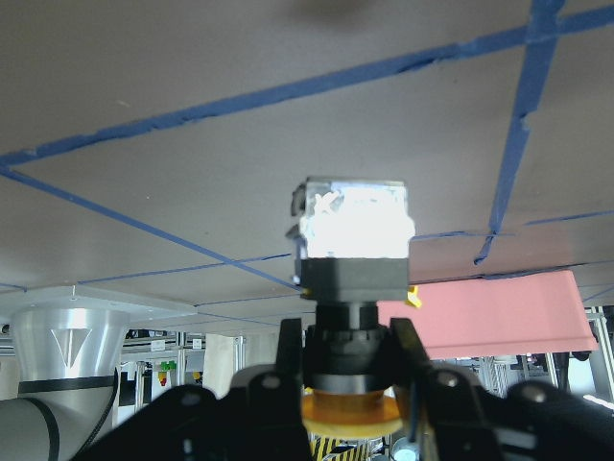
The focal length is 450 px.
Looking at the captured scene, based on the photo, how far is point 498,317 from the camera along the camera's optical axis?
578 mm

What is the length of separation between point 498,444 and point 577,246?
0.44 m

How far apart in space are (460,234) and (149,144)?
273 mm

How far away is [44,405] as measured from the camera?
0.54 m

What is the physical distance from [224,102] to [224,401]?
0.11 m

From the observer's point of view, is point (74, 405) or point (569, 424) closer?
point (569, 424)

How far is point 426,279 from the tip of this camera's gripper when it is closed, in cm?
45.0

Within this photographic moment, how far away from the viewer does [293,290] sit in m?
0.61

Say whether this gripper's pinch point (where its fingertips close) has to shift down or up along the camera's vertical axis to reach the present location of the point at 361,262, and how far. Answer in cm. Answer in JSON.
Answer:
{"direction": "up", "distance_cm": 2.9}

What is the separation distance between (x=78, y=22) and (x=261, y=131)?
3.24 inches

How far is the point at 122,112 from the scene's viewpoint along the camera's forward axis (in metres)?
0.18

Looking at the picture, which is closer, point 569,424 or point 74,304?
point 569,424

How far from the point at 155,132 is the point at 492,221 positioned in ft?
0.86

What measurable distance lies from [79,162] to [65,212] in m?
0.08

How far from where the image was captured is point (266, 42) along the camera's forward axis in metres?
0.14

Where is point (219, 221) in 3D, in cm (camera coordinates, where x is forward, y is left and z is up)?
(31.4, 6.7, 0.5)

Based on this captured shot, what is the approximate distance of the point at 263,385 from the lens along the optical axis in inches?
4.22

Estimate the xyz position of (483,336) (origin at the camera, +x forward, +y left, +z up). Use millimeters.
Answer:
(575, -216, -138)

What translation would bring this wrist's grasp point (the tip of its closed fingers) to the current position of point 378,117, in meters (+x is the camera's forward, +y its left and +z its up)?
(0.032, -0.016, 0.086)

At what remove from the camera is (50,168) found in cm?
21.9

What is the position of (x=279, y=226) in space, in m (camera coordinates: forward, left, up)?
(0.331, 0.026, 0.002)

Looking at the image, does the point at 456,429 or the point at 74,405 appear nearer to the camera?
the point at 456,429

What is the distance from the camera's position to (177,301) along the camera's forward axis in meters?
0.63

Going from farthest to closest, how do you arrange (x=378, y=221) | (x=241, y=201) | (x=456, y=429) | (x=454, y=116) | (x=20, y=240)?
(x=20, y=240), (x=241, y=201), (x=454, y=116), (x=378, y=221), (x=456, y=429)

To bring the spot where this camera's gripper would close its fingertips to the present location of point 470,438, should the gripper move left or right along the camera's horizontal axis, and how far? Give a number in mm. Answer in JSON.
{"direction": "right", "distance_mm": 17}

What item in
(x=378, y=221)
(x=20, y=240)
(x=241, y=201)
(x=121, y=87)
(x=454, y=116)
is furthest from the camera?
(x=20, y=240)

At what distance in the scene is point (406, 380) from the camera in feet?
0.40
